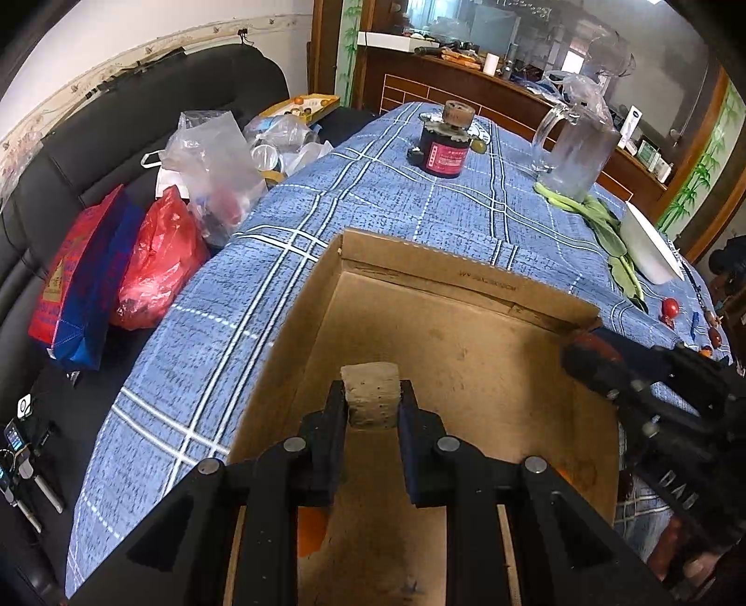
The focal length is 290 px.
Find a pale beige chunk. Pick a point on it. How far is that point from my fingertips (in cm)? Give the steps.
Where the fingertips would meet: at (371, 388), depth ≈ 13.1 cm
Pale beige chunk: at (371, 389), depth ≈ 10.3 cm
Forward = object depth - fingertip depth = 10.3 - 13.1 = -2.8 cm
Right of the fingertips ≈ 0.0 cm
Down from the fingertips ≈ -0.7 cm
Distance = √(forward² + right² + down²) = √((-2.8)² + 0.0² + (-0.7)²) = 2.9 cm
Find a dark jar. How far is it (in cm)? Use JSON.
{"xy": [445, 149], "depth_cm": 26.6}
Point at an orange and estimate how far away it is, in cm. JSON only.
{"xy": [310, 527], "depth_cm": 9.7}
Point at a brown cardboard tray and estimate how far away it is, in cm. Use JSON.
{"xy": [447, 268], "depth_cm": 17.7}
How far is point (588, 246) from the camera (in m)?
0.27
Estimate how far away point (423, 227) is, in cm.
21.8
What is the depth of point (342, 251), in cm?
18.3
